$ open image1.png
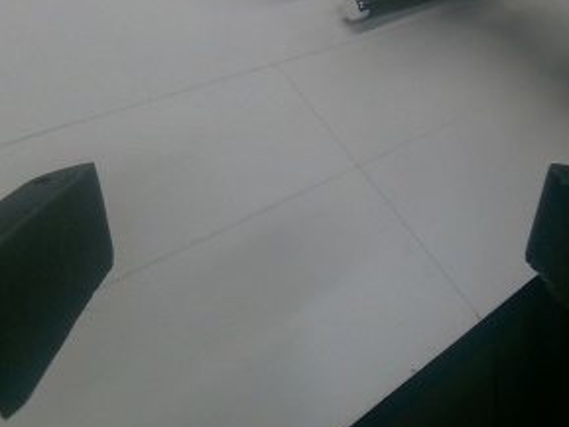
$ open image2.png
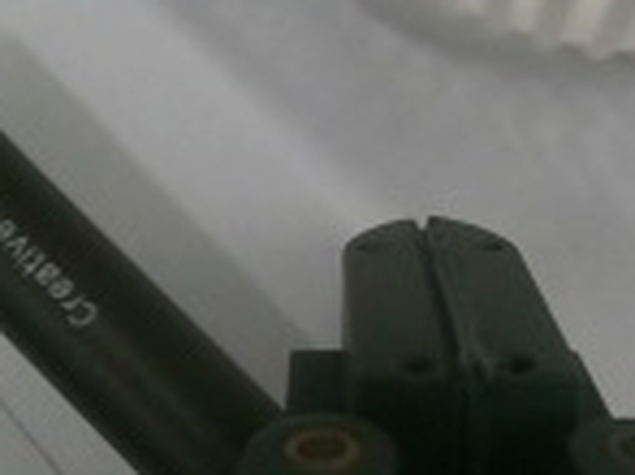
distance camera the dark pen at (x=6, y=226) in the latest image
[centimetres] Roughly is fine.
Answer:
Roughly 12 centimeters.
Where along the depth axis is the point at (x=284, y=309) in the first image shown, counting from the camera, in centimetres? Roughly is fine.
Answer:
It's roughly 20 centimeters from the lens.
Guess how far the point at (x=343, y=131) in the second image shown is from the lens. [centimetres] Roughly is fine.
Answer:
It's 14 centimeters away.
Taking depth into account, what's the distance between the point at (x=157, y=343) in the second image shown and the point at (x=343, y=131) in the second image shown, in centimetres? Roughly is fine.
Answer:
Straight line: 4 centimeters.
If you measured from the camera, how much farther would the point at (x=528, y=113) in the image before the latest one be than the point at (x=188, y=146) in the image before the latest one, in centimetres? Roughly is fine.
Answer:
7 centimeters behind.
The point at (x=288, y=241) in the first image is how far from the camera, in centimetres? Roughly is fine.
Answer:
Estimated at 22 centimeters.
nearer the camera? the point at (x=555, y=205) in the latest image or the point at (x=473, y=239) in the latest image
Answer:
The point at (x=473, y=239) in the latest image is closest.
